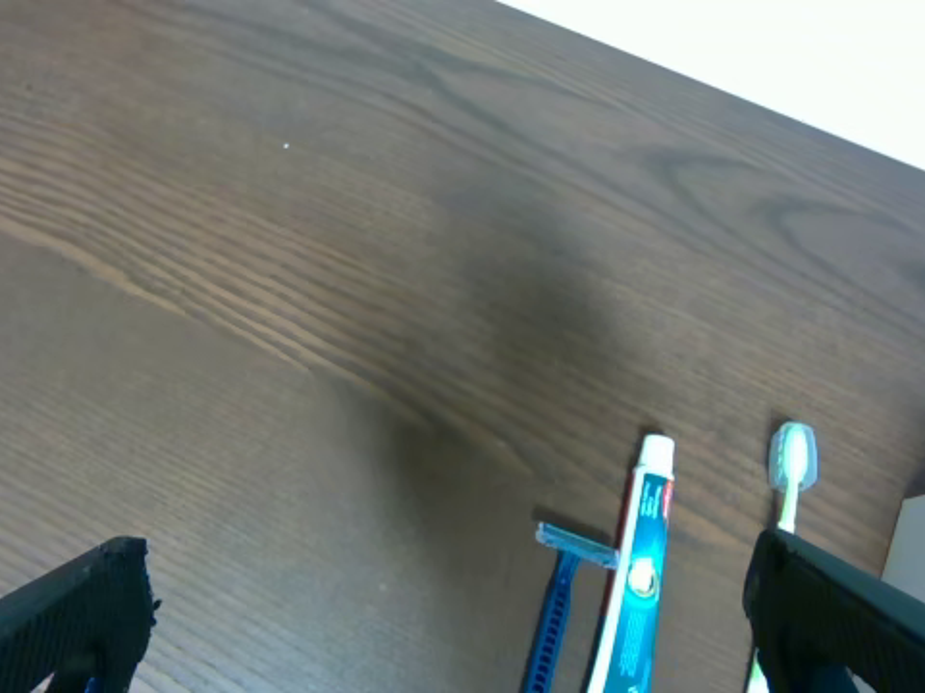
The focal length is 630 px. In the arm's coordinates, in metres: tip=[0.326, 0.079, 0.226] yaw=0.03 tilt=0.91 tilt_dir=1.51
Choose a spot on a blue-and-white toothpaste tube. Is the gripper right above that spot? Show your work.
Blue-and-white toothpaste tube: pixel (634, 647)
Where the gripper would land: (373, 621)
Error right in the image ≈ 0.127 m
Error up in the image ≈ -0.011 m
Image right, in the arm's axes = (cos(yaw), sin(yaw)) = (cos(0.03), sin(0.03)) = (1.000, 0.030)
Image up, in the arm's axes = (-sin(yaw), cos(yaw)) = (-0.030, 1.000)
Move = error right × image right + error up × image up = 0.127 × (1.000, 0.030) + (-0.011) × (-0.030, 1.000) = (0.127, -0.007) m
Goal = tip + move = (0.326, 0.079) + (0.127, -0.007) = (0.453, 0.072) m
Distance to move = √(0.127² + (-0.007)²) = 0.127 m
Lined up (within 0.02 m)? 0.127 ≥ 0.02, so no
